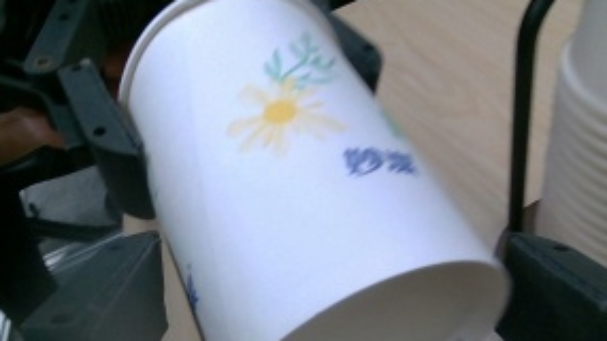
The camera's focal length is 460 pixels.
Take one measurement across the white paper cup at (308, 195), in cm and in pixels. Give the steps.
Physical size ~ 4.0 cm
Endpoints: (172, 246), (416, 156)
Apparent size = sqrt((416 - 172)**2 + (246 - 156)**2) = 260 px
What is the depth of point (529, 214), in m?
0.23
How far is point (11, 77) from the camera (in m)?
0.11
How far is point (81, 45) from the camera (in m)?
0.12
